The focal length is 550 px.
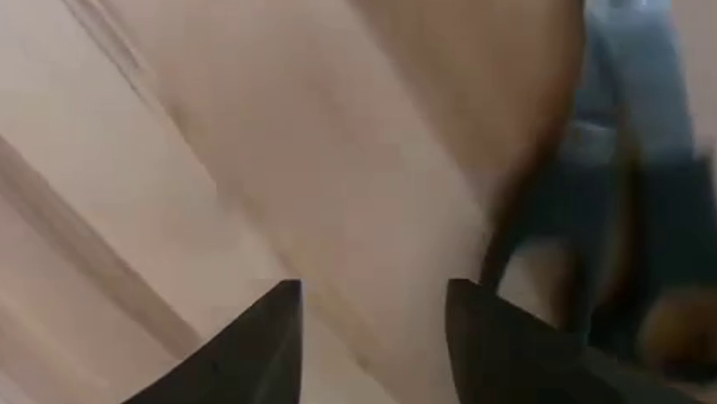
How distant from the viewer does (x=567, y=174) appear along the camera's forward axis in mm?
127

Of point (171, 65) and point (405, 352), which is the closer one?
point (171, 65)

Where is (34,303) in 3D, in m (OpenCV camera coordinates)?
(-0.099, 0.031, 0.162)

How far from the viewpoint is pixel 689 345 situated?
0.480 feet

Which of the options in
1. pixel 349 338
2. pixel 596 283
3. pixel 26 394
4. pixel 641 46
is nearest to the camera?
pixel 641 46

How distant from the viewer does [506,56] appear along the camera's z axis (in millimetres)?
120

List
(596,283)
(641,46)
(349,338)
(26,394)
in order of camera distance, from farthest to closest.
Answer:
1. (26,394)
2. (349,338)
3. (596,283)
4. (641,46)

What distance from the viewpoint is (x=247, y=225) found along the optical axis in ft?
0.475

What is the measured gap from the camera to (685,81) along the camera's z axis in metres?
0.119

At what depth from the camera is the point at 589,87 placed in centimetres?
12.0

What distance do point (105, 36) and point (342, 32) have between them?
54 mm

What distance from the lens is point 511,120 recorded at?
0.417 ft

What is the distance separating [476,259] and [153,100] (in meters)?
0.089

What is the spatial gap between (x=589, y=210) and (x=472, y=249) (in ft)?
0.095

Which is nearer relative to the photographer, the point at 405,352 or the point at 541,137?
the point at 541,137

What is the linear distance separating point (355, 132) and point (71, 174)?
76 millimetres

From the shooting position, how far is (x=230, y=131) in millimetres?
132

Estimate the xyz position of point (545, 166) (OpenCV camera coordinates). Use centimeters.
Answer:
(4.3, -0.8, 12.8)

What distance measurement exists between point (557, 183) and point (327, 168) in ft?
0.177

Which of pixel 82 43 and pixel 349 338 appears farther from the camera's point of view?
pixel 349 338

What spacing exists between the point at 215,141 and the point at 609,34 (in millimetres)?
91

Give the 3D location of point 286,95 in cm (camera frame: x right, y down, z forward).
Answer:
(-1.7, -2.5, 12.7)

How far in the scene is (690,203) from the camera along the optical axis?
12.8 cm
